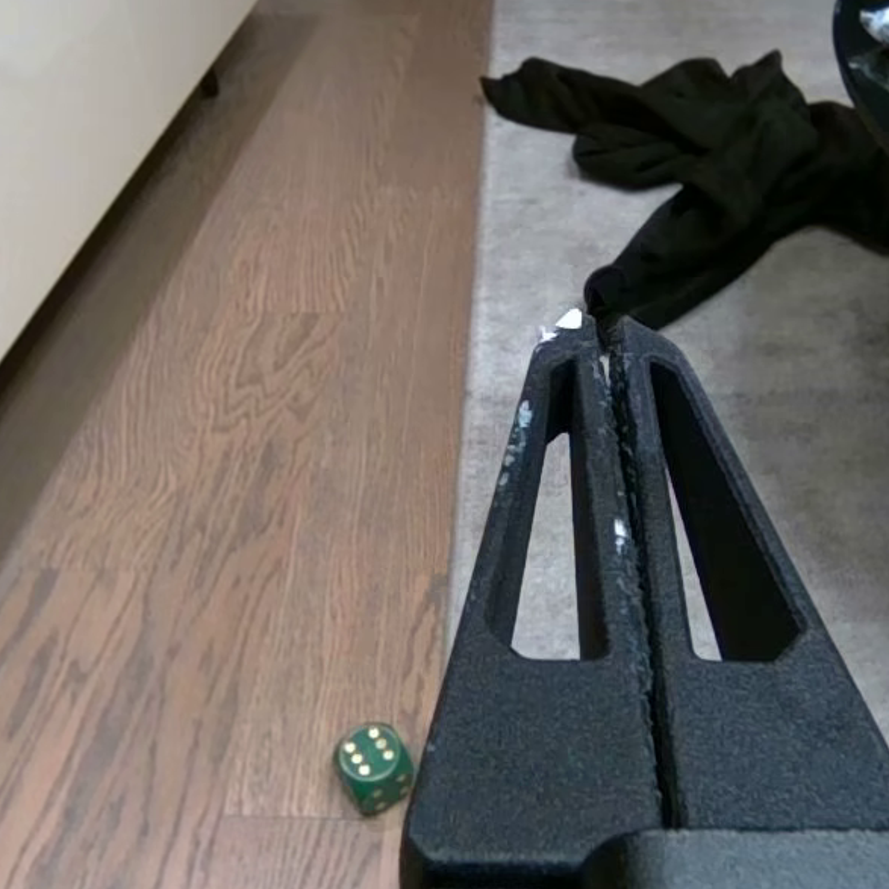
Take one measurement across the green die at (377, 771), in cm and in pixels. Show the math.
True span ≈ 6.1 cm
Edges: (356, 728), (393, 803)
Span in the image = √((393 − 356)² + (803 − 728)²) = 84 px
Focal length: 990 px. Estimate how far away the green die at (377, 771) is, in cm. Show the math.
Distance = focal length × true span ÷ span in the image = 990 × 6.1 ÷ 84 = 71.9 cm
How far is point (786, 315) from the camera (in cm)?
116.8
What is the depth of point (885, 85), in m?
0.703
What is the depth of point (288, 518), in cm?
96.4
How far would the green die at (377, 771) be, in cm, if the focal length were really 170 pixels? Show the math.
Distance = focal length × true span ÷ span in the image = 170 × 6.1 ÷ 84 = 12.3 cm
